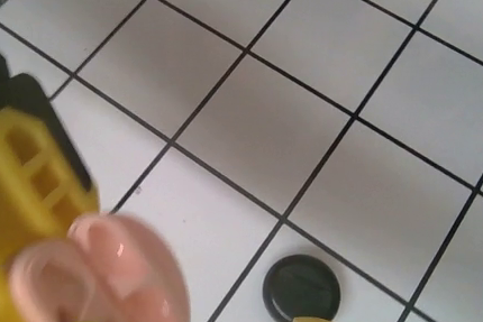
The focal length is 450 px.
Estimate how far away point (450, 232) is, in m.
0.307
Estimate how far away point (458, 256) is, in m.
0.301
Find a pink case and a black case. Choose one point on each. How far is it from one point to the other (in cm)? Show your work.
Pink case: at (112, 282), depth ≈ 12.4 cm
Black case: at (300, 291), depth ≈ 28.0 cm
Difference in the image plane ≈ 10.2 cm
Depth difference = 28.0 − 12.4 = 15.6 cm
Distance = √(difference in the image plane² + depth difference²) = √(10.2² + 15.6²) = 18.6 cm
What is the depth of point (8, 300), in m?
0.107
